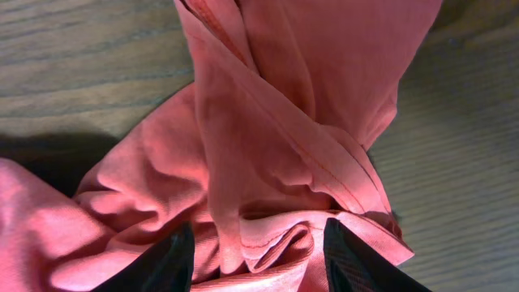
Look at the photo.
To line the gripper up with the ribbed coral cloth near (x=242, y=161), it needs to move 0.7 centimetres left.
The ribbed coral cloth near (x=242, y=161) lies ahead of the gripper tips, along the gripper axis, by 3.5 centimetres.
To line the gripper up with the ribbed coral cloth near (x=242, y=161) in its own frame, it must move 1.4 centimetres up.
